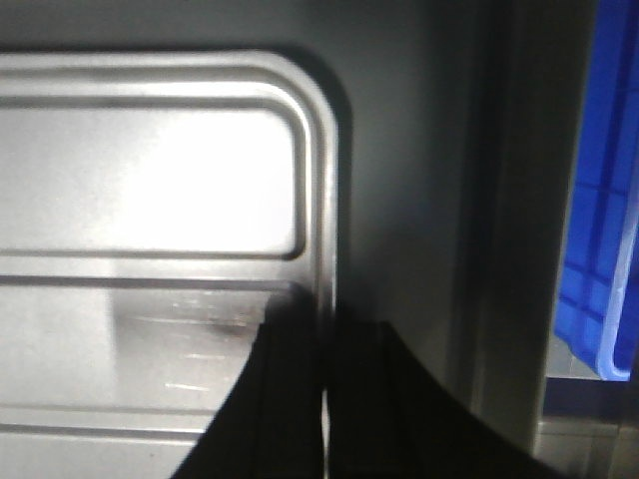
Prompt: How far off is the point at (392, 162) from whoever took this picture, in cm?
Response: Estimated at 12.1cm.

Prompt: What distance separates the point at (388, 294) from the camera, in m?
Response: Around 0.131m.

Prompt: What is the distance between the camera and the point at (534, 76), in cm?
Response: The point at (534, 76) sits about 10.2cm away.

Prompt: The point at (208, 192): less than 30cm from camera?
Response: Yep

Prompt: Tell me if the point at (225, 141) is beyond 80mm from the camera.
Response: Yep

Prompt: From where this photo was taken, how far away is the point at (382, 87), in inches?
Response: Its depth is about 4.6in.

